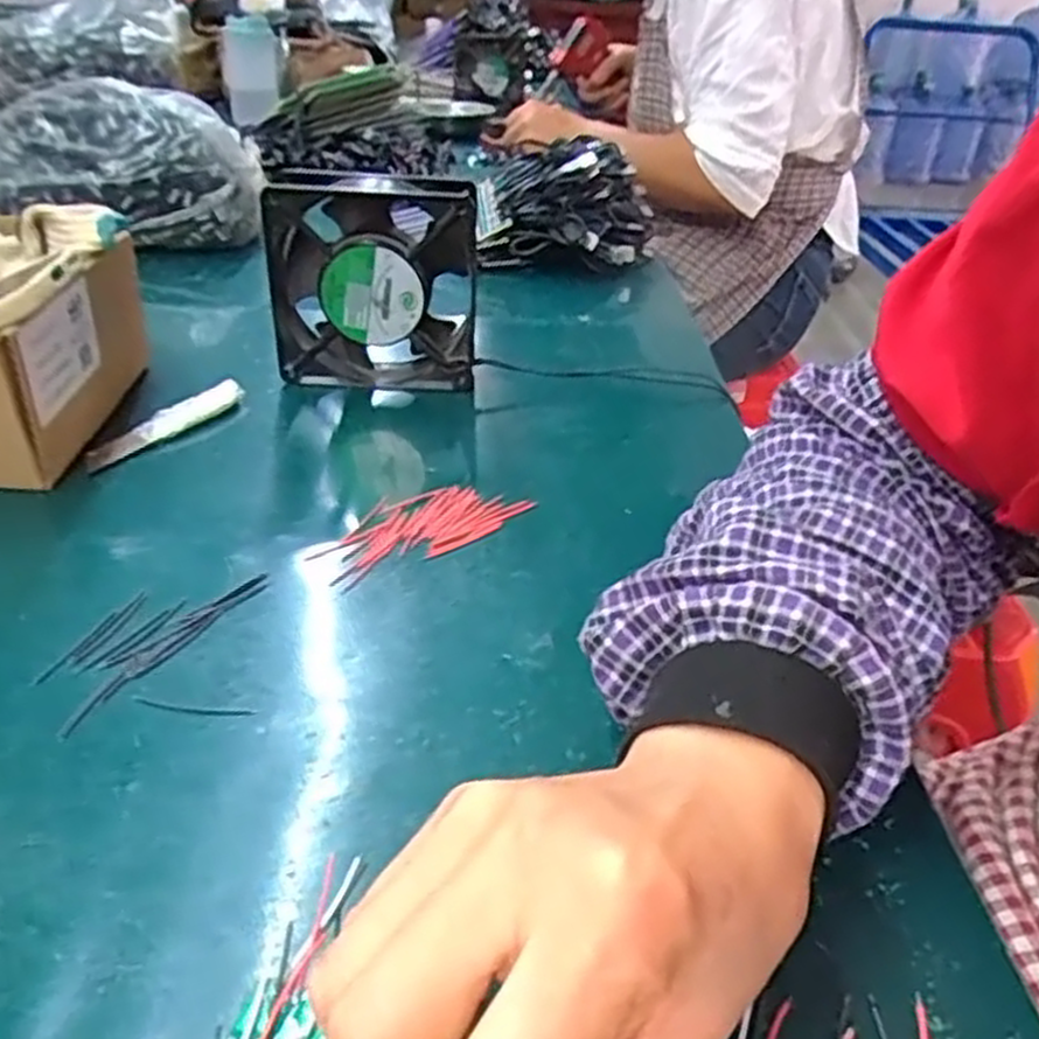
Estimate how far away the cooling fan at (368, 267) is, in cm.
53.6
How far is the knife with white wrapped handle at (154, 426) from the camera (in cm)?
49.9
